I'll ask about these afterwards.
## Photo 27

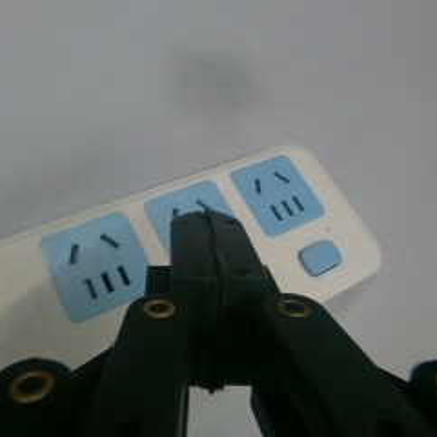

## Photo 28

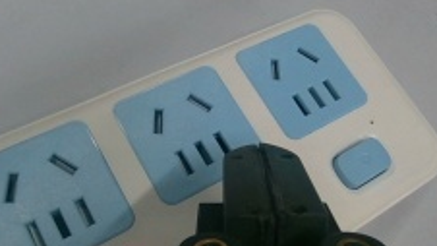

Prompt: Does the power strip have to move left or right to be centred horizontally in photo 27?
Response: right

